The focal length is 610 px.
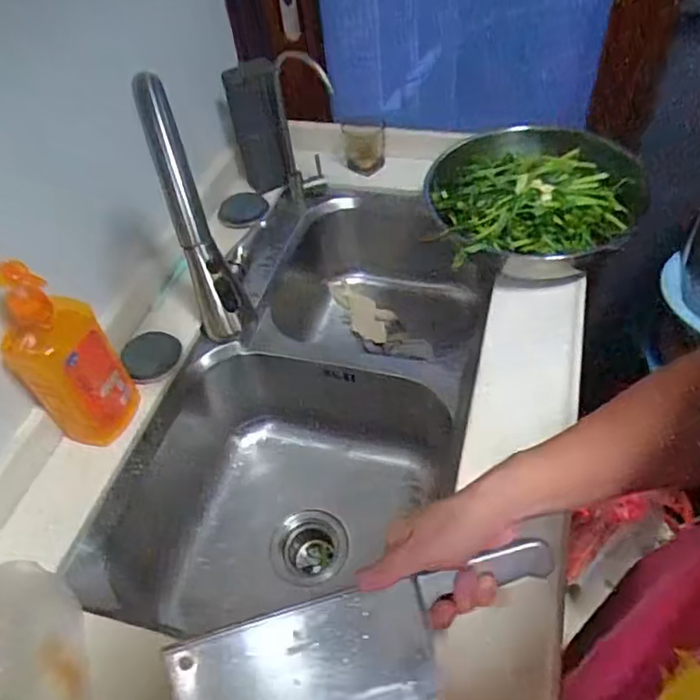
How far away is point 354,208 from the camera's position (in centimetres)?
105.8

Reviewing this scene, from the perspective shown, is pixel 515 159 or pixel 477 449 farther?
pixel 515 159

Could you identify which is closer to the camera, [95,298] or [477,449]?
[477,449]

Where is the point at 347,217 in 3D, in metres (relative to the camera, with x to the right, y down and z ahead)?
(-0.005, -0.230, 1.051)

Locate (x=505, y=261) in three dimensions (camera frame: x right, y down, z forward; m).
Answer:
(0.206, -0.117, 0.799)

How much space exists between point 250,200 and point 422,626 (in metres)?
0.784

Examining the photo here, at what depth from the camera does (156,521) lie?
2.823 feet

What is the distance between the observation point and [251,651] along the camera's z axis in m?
0.483

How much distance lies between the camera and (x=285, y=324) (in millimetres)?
1191

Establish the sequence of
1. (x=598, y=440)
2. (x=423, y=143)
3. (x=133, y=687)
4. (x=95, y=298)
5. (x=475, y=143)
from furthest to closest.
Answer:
1. (x=95, y=298)
2. (x=423, y=143)
3. (x=475, y=143)
4. (x=133, y=687)
5. (x=598, y=440)

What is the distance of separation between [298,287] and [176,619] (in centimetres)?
60.4

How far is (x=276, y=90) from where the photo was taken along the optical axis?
3.321 ft

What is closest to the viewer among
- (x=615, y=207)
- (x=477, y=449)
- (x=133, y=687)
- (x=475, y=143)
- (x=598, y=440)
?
(x=598, y=440)

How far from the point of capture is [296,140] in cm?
113.1

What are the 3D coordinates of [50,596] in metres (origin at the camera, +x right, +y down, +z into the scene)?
(-0.283, 0.233, 0.572)

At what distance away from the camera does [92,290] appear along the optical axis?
4.360 ft

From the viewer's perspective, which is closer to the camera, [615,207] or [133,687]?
[133,687]

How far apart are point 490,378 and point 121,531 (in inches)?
21.18

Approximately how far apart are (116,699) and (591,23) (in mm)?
933

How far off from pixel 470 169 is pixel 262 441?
520 millimetres

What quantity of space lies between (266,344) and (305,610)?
1.495 ft

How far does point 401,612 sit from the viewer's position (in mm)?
490

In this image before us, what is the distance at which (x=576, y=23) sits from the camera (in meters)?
0.759
